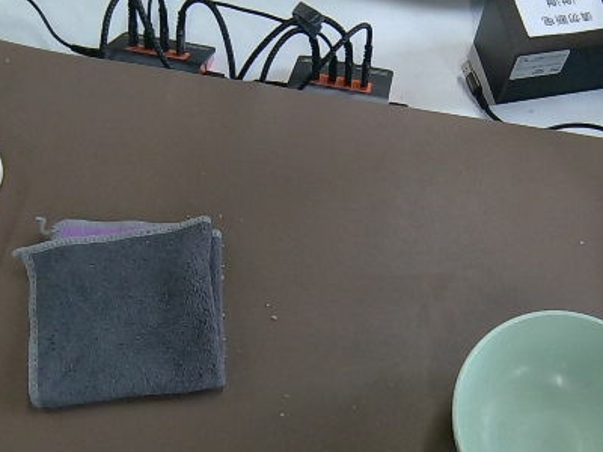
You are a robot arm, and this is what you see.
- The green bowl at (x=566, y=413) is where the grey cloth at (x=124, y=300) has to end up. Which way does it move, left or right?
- right
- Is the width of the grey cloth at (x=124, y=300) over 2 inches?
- yes
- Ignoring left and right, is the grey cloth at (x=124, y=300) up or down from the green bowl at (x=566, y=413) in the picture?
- up
